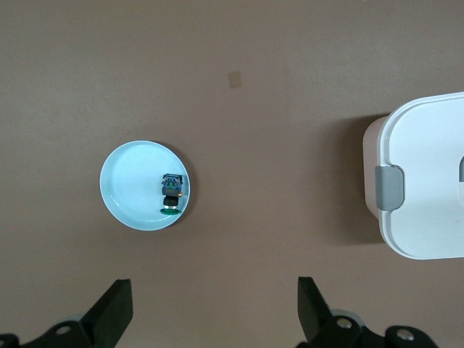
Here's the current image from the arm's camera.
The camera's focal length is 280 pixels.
Question: how wide the blue plate is? No need to be exact.
Answer: 0.18 meters

Question: From where the camera stands, is the blue plate or the lid seen at (421, 137) closer?
Answer: the lid

